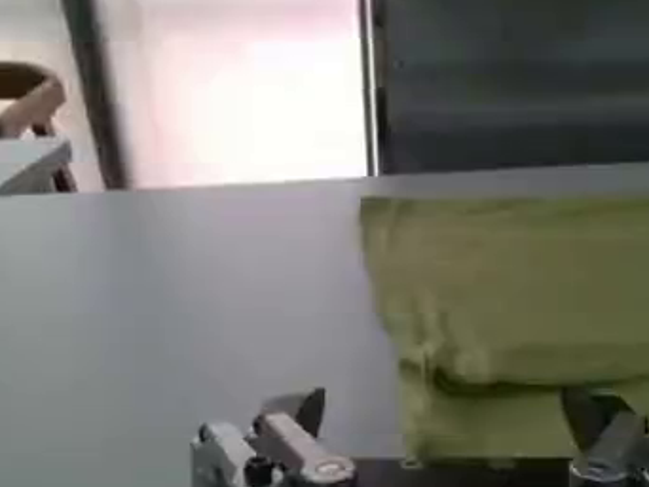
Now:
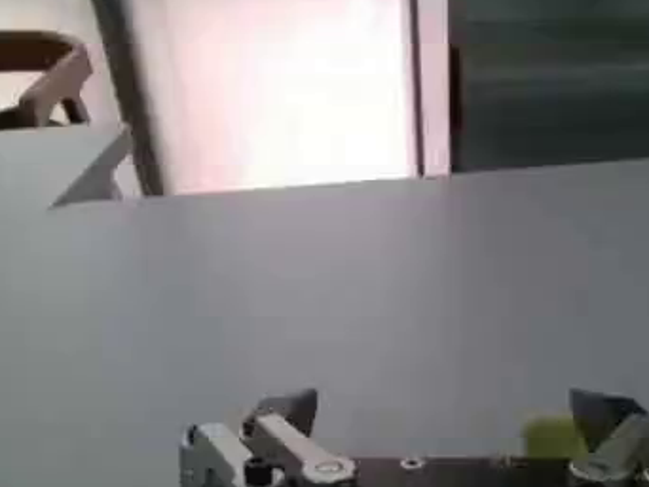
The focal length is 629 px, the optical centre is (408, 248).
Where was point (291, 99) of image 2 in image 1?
[255, 132]
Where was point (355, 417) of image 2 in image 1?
[177, 334]
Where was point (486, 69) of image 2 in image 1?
[420, 102]
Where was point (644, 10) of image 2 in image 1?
[579, 56]
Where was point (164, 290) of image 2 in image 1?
[59, 254]
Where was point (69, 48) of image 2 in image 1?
[42, 78]
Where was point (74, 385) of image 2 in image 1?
out of view
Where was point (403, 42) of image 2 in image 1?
[361, 81]
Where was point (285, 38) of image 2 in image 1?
[251, 75]
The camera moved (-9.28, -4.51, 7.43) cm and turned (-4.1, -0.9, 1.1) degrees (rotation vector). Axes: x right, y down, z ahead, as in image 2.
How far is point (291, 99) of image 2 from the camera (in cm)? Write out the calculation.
Same point in image 1: (255, 132)
Lens distortion: small
Without the rotation = (255, 132) rotated by (4.1, 0.9, -1.1) degrees = (260, 88)
Disparity in x = 260 - 291 = -31 px
Pixels from centre = 260 - 408 = -148 px
Depth = (focal length · move right - pixels from centre · move ahead) / disparity = (629 · (-9.28) - (-148) · 7.43) / (-31) = (-5837.12 - (-1099.64)) / (-31) = -4737.48 / (-31) = 152.8 cm
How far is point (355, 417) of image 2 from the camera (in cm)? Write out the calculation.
Same point in image 1: (177, 334)
Lens distortion: small
Without the rotation = (177, 334) rotated by (4.1, 0.9, -1.1) degrees = (191, 292)
Disparity in x = 191 - 355 = -164 px
Pixels from centre = 191 - 408 = -217 px
Depth = (focal length · move right - pixels from centre · move ahead) / disparity = (629 · (-9.28) - (-217) · 7.43) / (-164) = (-5837.12 - (-1612.31)) / (-164) = -4224.81 / (-164) = 25.8 cm
